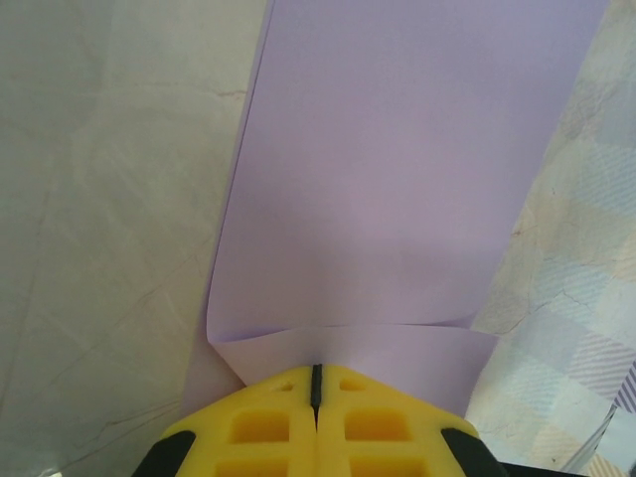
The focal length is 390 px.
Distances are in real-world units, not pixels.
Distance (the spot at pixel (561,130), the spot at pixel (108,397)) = 5.9 in
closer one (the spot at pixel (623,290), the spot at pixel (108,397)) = the spot at pixel (108,397)
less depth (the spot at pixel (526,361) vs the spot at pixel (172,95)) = the spot at pixel (172,95)
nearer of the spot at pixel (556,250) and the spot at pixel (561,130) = the spot at pixel (561,130)
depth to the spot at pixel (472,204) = 4.4 in
